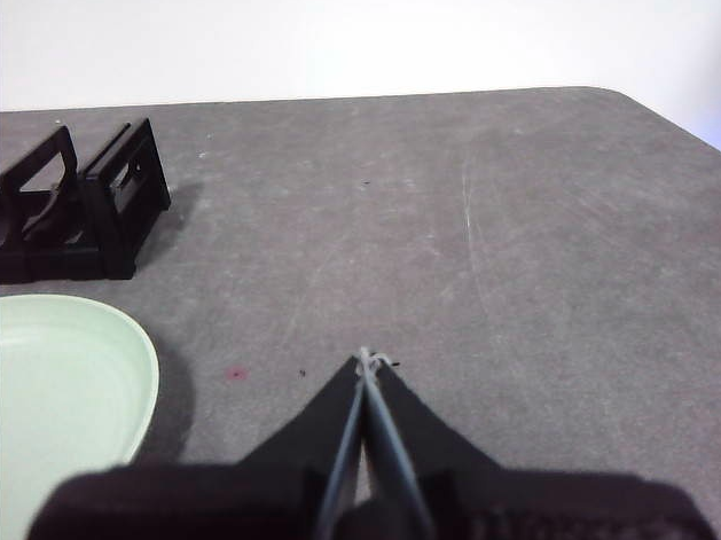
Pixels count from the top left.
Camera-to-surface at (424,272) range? 36.2 centimeters
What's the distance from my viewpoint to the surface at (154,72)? 68.3 centimeters
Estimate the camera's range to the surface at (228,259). 38.4 centimeters
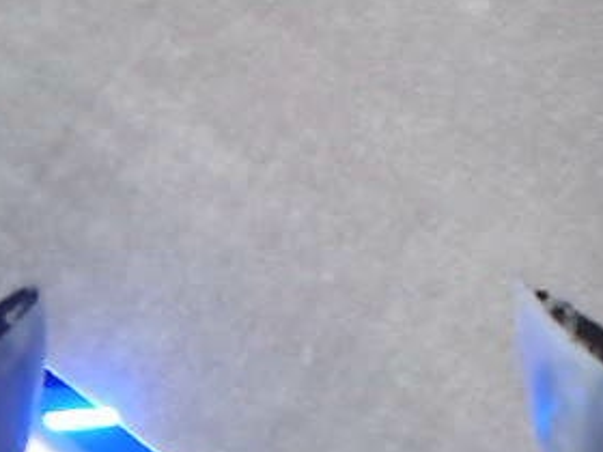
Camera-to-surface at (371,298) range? 39.3 centimeters
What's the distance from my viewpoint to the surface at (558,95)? 37.9 centimeters
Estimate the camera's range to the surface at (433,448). 38.5 centimeters
